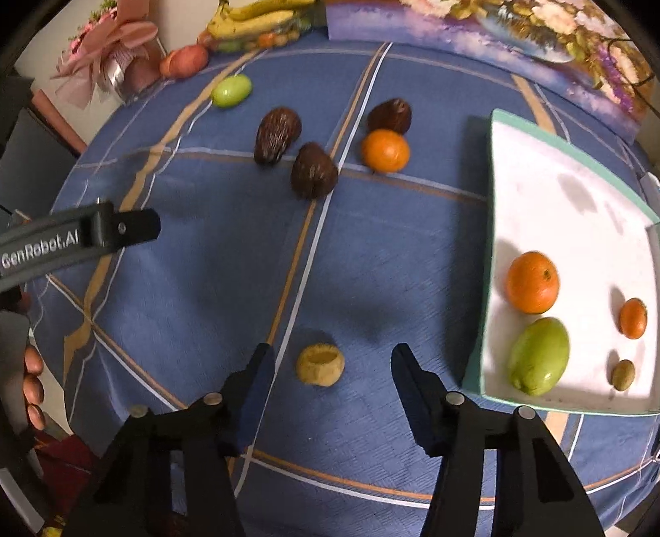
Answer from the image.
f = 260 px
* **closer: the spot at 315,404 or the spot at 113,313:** The spot at 315,404.
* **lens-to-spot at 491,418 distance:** 6.2 centimeters.
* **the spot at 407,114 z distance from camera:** 16.3 centimeters.
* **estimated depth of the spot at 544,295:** 10.7 centimeters.
